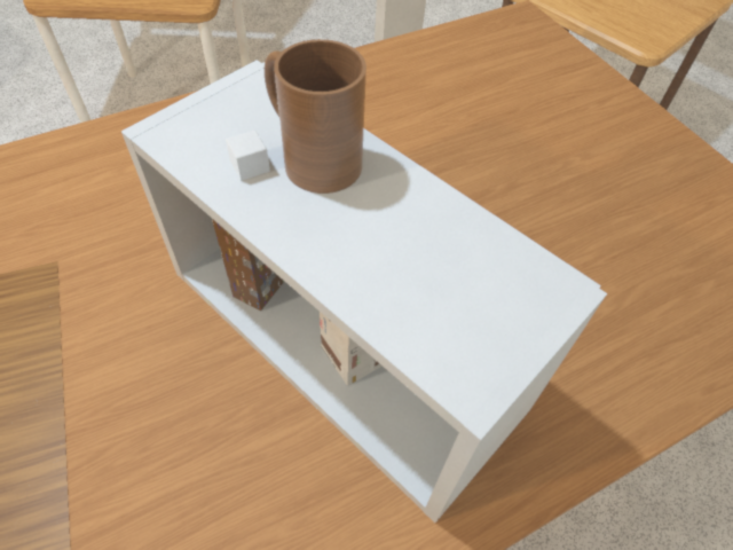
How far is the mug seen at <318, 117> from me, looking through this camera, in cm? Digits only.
43.5
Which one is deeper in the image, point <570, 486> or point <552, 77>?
point <552, 77>
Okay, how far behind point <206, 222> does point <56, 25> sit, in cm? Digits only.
138.3
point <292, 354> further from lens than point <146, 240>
No.
